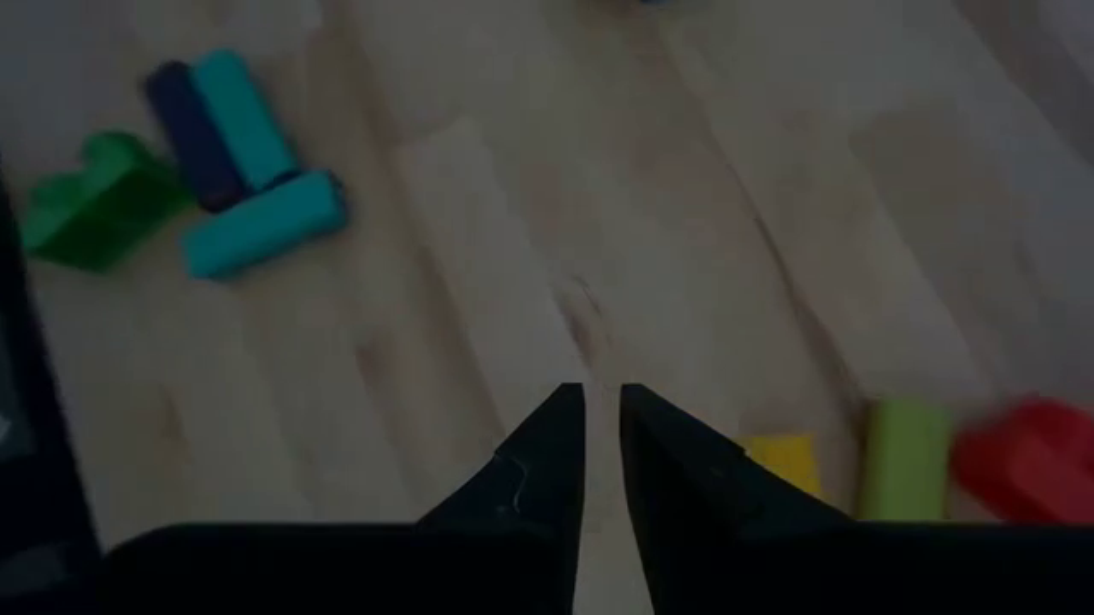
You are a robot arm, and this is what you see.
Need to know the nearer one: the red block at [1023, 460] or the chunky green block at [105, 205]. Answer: the red block
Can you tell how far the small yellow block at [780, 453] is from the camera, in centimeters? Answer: roughly 20.4 centimeters
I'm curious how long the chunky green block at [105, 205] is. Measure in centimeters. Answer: roughly 6.8 centimeters
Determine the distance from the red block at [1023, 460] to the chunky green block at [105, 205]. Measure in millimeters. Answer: roughly 377 millimeters
